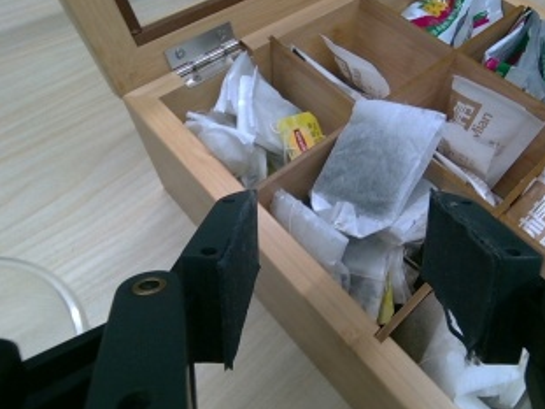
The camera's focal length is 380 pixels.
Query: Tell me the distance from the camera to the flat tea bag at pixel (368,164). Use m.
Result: 0.148
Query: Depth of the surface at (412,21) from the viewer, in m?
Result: 0.228
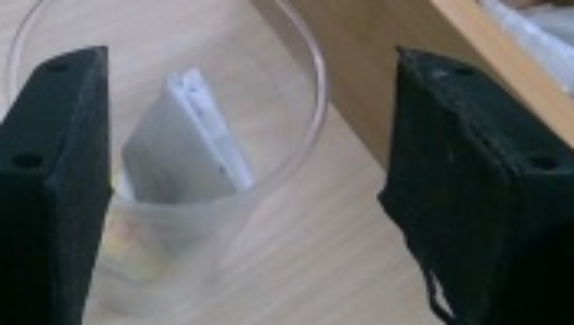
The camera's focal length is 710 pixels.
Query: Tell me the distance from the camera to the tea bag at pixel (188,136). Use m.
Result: 0.193
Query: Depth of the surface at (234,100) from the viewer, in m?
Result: 0.195
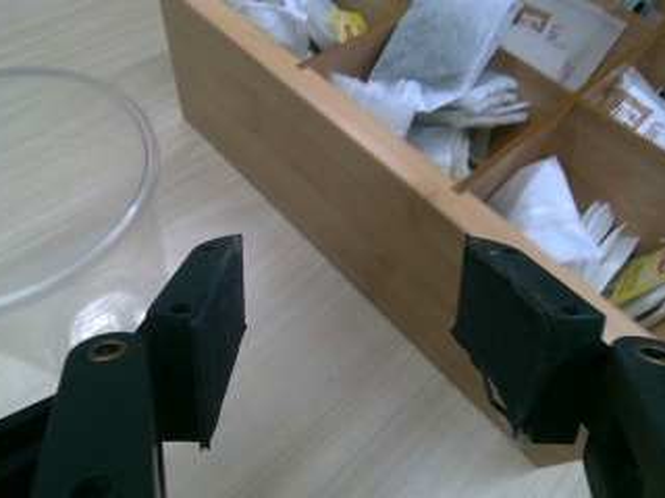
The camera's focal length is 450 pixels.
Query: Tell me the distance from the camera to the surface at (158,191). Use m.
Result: 0.215
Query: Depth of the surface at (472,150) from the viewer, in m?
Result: 0.188
